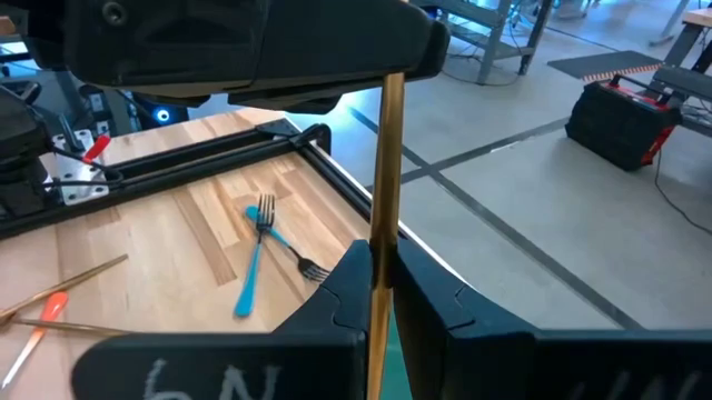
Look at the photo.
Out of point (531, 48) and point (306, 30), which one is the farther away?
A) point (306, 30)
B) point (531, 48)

B

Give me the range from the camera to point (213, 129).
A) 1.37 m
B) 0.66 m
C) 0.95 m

B

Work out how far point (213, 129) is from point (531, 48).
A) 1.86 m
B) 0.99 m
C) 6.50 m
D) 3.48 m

D

